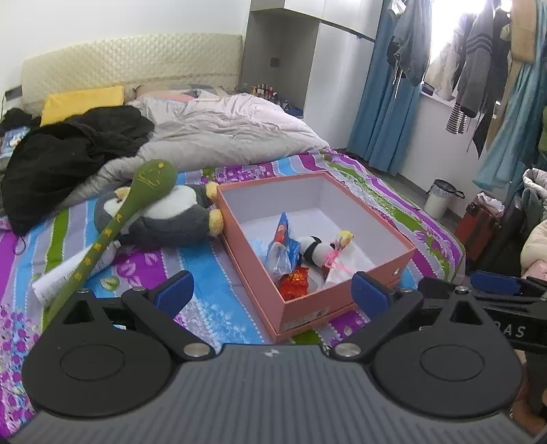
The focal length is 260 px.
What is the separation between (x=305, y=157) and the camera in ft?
3.284

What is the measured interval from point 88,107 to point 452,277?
81.48 inches

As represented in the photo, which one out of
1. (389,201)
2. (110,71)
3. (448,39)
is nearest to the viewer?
(389,201)

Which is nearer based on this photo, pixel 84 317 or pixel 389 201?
pixel 84 317

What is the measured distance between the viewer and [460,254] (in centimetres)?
67.7

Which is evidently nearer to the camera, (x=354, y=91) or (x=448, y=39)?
(x=448, y=39)

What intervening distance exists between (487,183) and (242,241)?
3.975 ft

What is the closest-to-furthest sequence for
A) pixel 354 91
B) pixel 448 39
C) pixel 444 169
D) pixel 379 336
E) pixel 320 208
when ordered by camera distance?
pixel 379 336 < pixel 320 208 < pixel 448 39 < pixel 444 169 < pixel 354 91

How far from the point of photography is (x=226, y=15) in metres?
1.586

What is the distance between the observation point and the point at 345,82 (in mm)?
2047

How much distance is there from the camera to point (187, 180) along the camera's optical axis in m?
0.749

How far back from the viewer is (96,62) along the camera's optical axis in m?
1.244

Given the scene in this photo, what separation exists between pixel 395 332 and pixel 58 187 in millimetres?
775

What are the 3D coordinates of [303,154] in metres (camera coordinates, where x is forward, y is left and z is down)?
(1.017, -0.124, -0.241)

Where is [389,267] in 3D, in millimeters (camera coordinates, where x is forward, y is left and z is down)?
(425, -211, 97)

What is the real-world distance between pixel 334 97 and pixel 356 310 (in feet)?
6.827

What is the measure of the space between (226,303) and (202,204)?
239 mm

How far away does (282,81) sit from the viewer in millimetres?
2104

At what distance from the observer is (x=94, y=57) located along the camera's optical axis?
1.216 m

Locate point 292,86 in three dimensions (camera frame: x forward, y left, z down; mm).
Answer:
(2027, -170, -1106)

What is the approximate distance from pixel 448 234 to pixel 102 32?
92.05 inches

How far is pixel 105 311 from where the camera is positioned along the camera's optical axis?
0.248 feet

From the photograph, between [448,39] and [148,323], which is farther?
[448,39]
